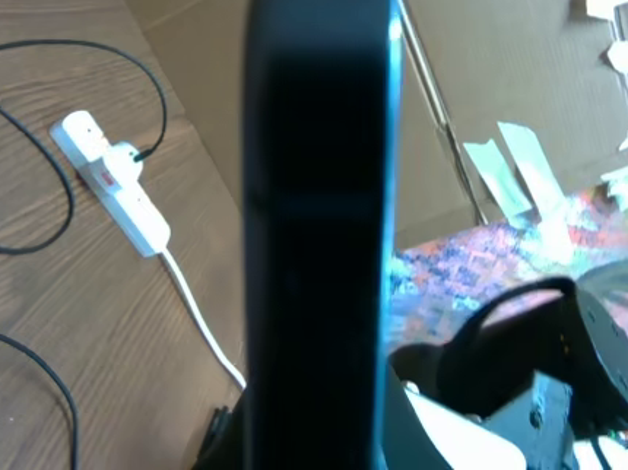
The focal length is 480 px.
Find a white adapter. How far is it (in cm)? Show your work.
Position in the image: (104, 162)
Endpoints: (71, 114), (167, 239)
Span in the image = √((167 − 71)² + (239 − 114)²) = 158 px
Actual span ≈ 20.1 cm
Depth = focal length × actual span / span in the image = 480 × 20.1 / 158 = 61.1 cm
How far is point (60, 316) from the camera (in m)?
0.48
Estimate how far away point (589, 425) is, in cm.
18.4
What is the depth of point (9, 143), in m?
0.50
